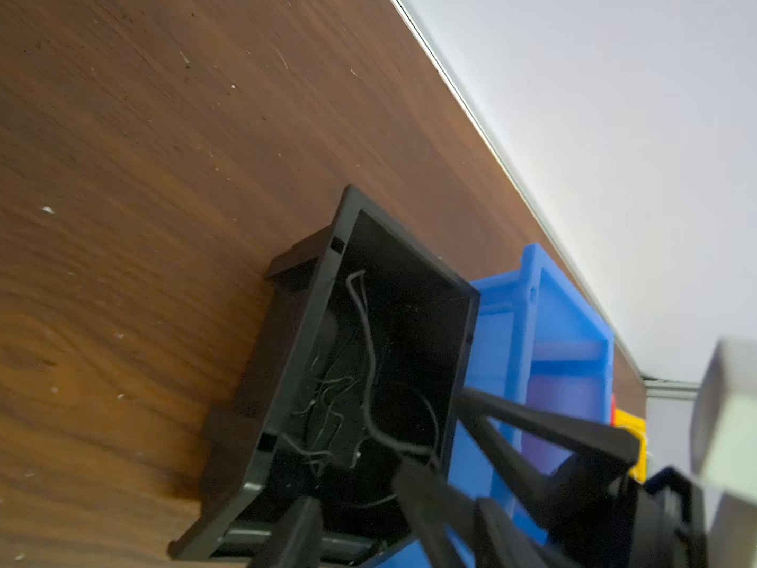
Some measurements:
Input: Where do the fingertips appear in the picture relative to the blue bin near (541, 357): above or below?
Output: below
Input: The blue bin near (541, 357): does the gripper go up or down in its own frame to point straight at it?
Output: down
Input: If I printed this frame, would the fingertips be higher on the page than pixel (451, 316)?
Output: no
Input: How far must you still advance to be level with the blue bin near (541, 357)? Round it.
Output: 23 cm
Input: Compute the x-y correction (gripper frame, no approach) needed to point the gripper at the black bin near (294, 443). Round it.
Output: left: 6 cm, down: 9 cm
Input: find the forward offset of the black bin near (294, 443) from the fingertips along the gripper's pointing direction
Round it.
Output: 10 cm
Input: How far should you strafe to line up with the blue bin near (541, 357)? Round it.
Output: right: 15 cm
